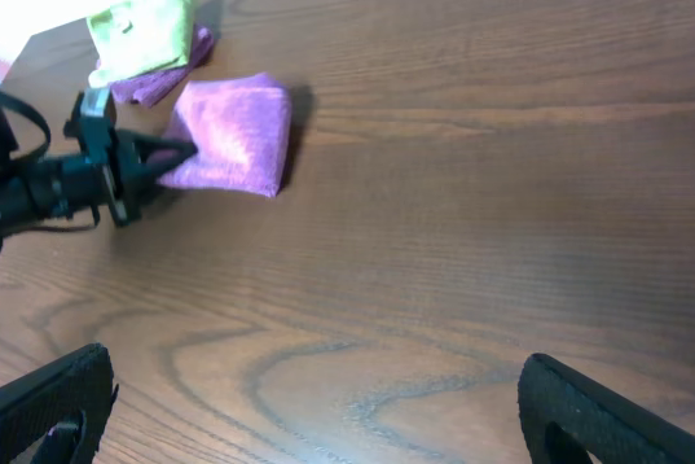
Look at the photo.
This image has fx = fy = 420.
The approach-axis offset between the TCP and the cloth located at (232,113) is 32.7 centimetres.
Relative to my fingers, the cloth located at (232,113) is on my left.
